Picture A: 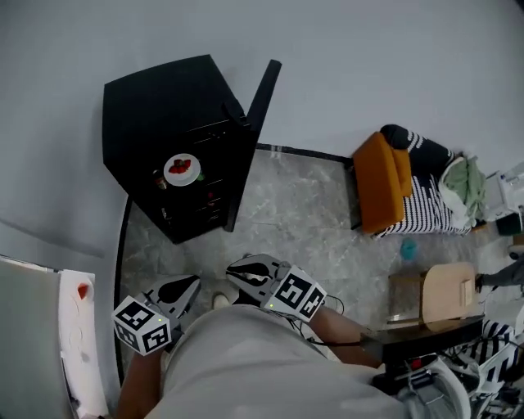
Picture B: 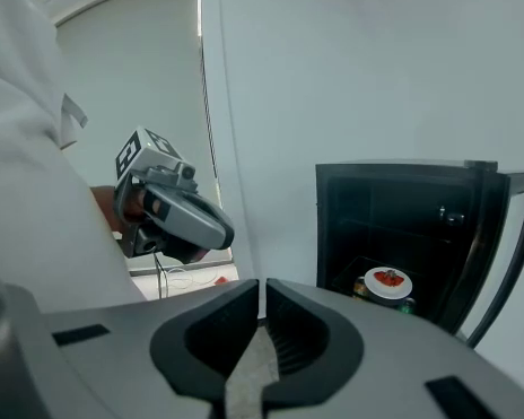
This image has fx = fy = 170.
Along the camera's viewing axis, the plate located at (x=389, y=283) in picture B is 45.6 centimeters out.
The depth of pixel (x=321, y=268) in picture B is 50.7 centimeters.
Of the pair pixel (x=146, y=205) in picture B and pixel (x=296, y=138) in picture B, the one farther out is pixel (x=296, y=138) in picture B.
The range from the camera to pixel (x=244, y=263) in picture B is 96.2 centimeters.
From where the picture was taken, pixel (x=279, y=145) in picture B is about 79.4 centimeters away.
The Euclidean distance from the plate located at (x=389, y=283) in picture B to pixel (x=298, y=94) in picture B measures 88.9 centimeters.
